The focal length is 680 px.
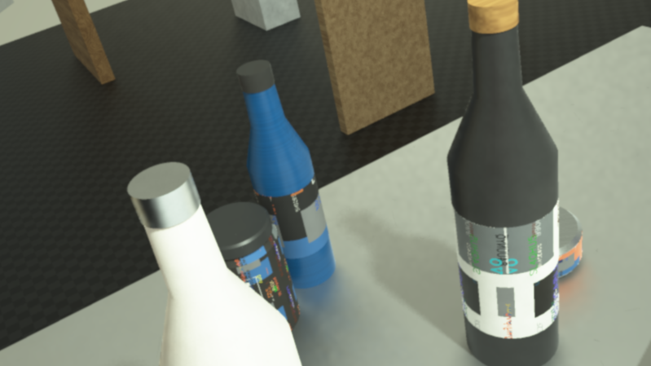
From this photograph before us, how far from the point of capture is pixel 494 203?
0.465m

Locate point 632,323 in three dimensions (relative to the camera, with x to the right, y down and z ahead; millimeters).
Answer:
(257, 117, 575)

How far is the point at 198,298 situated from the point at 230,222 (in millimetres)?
260

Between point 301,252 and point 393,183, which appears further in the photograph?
point 393,183

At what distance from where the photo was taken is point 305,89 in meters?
2.941

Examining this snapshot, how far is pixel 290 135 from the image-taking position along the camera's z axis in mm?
613

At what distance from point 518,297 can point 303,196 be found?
21.7 cm

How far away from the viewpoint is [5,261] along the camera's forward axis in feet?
7.478

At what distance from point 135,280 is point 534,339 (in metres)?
1.699

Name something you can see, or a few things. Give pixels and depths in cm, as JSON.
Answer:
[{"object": "bottle", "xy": [504, 200], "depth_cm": 46.2}]

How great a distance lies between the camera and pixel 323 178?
232.9 centimetres

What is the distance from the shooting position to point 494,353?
1.809 ft

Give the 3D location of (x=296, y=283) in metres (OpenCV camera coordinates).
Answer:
(-0.030, 0.101, 0.685)

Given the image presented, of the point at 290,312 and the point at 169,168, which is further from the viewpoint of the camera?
the point at 290,312

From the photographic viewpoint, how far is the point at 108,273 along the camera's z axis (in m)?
2.112

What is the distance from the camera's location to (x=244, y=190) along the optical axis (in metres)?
2.362

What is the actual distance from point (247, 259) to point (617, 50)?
679 millimetres

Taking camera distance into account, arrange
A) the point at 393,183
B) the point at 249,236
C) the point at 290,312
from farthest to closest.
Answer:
the point at 393,183, the point at 290,312, the point at 249,236
